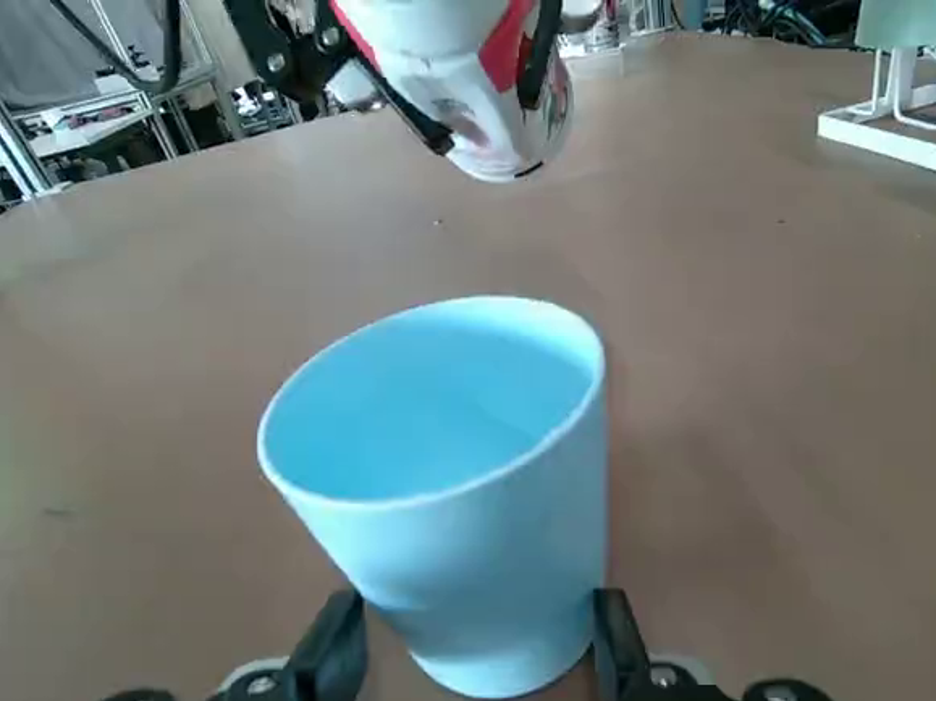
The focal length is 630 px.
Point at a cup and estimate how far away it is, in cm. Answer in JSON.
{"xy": [435, 444], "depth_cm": 17.8}
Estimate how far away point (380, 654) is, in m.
0.180
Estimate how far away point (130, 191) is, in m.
0.885
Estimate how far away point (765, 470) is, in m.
0.207
